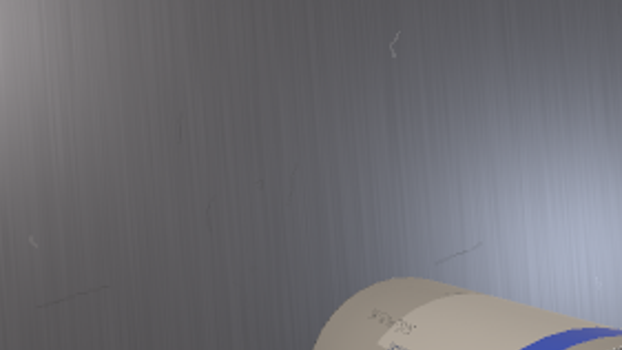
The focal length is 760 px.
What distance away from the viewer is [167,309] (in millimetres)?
232

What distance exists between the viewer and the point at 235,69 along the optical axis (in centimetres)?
23.9

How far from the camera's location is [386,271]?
0.821ft

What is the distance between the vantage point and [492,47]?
26.2 cm

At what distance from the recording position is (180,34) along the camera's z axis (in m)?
0.235

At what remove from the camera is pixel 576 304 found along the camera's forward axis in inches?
10.54

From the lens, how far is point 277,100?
0.795 feet
